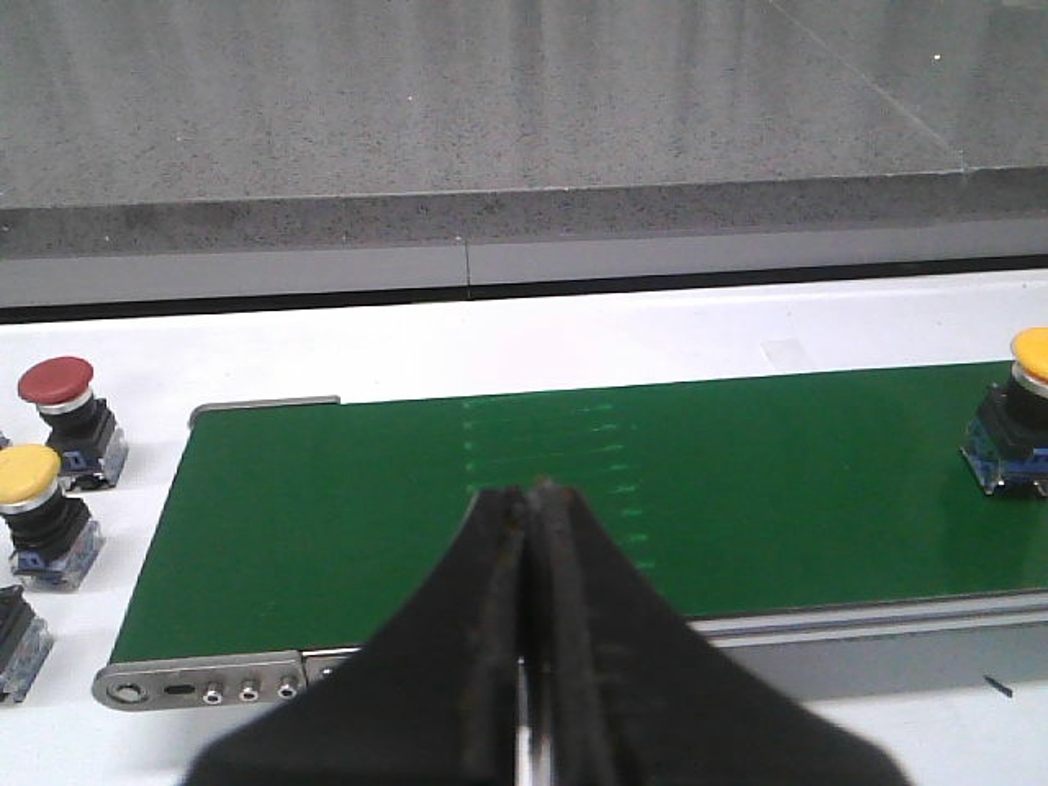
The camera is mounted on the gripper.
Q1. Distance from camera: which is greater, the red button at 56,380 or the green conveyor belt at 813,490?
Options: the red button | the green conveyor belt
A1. the red button

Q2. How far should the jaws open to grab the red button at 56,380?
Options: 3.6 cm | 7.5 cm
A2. 3.6 cm

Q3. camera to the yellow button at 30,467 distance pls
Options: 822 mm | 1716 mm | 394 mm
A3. 394 mm

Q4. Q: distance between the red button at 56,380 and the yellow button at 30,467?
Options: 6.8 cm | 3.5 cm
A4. 6.8 cm

